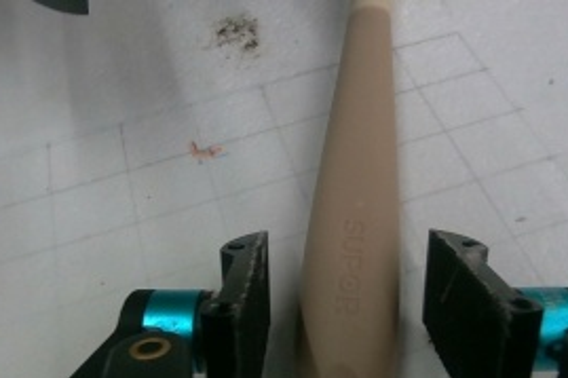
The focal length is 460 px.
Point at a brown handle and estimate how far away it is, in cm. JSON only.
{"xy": [347, 347], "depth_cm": 9.4}
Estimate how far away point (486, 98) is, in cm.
14.4
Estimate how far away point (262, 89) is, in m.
0.15
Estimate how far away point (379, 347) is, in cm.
9.5
